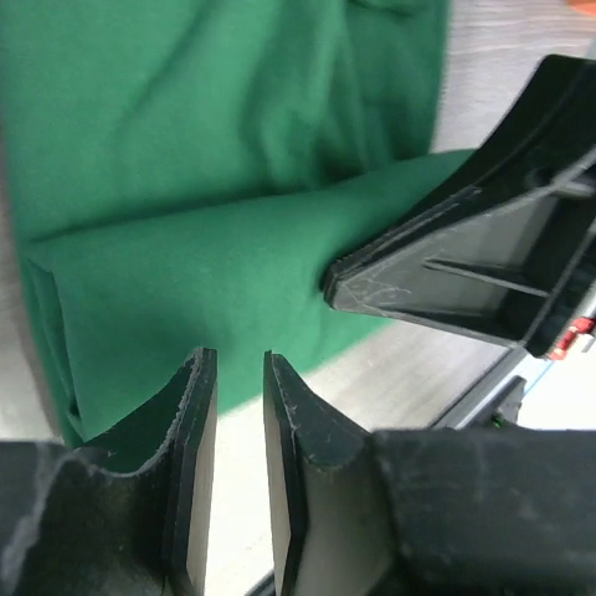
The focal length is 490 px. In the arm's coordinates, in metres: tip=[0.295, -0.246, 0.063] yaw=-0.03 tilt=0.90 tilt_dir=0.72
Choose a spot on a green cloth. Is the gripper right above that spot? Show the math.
Green cloth: pixel (205, 148)
Spot straight below the gripper: (208, 346)
Gap right in the image: about 0.019 m
Gap up in the image: about 0.062 m
Image right, in the arm's axes = (cos(yaw), sin(yaw)) = (cos(-0.03), sin(-0.03)) = (1.000, -0.030)
Image up, in the arm's axes = (-sin(yaw), cos(yaw)) = (0.030, 1.000)
Move = gap right * image right + gap up * image up = 0.019 * (1.000, -0.030) + 0.062 * (0.030, 1.000) = (0.021, 0.061) m
Goal = tip + move = (0.295, -0.246) + (0.021, 0.061) = (0.316, -0.185) m
Distance to move = sqrt(0.021^2 + 0.061^2) = 0.065 m
Lined up (within 0.02 m)? 0.065 >= 0.02, so no
